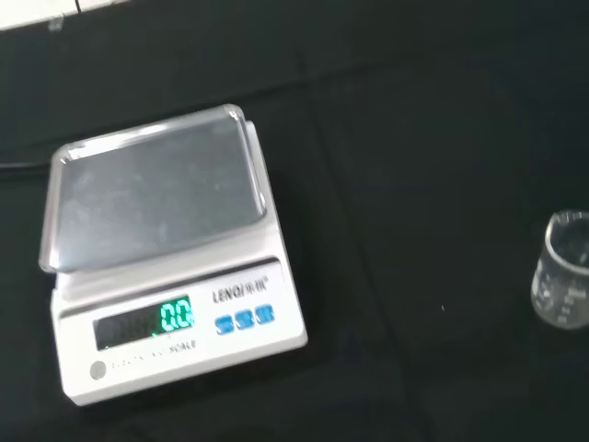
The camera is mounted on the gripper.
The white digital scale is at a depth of 45.4 cm.
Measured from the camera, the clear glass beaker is 39.8 cm away.
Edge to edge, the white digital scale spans 18.4 cm.
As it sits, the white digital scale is 7.2 cm tall.
